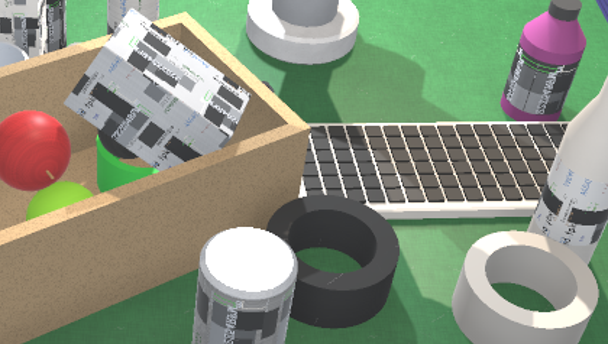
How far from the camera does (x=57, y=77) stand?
936mm

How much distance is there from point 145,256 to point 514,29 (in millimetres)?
610

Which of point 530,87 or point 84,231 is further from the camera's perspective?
point 530,87

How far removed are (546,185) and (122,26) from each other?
0.39 metres

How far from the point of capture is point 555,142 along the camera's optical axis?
1.09 metres

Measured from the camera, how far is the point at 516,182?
1.04 metres

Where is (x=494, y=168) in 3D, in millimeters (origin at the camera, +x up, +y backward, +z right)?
(3, -1050, 184)

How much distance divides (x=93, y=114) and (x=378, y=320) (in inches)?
11.73

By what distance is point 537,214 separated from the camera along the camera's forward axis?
0.96 metres

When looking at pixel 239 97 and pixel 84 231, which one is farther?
pixel 239 97

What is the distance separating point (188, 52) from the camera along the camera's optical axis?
885 millimetres

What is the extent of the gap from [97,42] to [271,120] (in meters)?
0.18

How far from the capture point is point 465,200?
1.01 m

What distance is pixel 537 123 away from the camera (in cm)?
111.8

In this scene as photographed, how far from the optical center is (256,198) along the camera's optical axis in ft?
2.99

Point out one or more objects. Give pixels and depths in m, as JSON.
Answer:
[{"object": "keyboard", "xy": [439, 166], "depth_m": 1.041}]

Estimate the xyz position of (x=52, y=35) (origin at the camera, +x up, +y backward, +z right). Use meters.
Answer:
(0.145, -1.093, -0.266)
